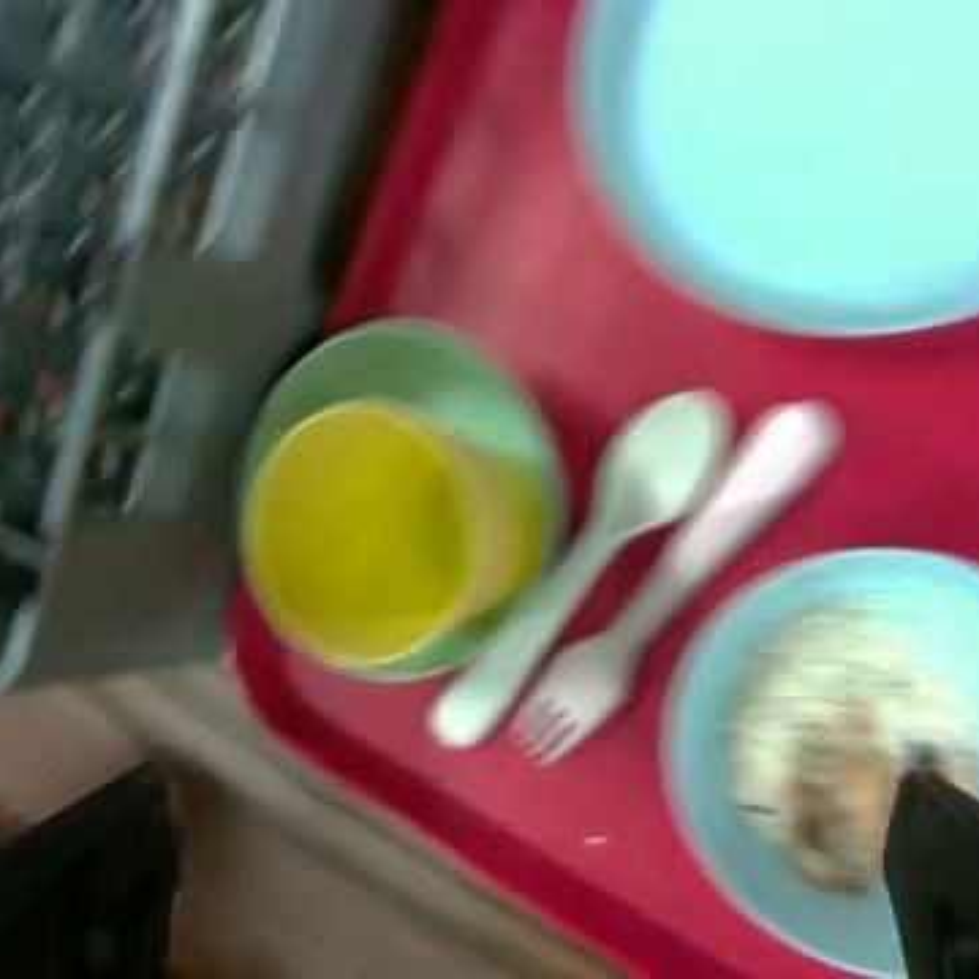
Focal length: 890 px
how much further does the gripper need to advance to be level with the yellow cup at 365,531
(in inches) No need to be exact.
The yellow cup at 365,531: 7 inches.

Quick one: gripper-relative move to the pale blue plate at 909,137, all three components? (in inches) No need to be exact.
The pale blue plate at 909,137 is 5 inches right, 2 inches up and 9 inches forward.

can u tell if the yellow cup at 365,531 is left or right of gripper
Hmm, left.

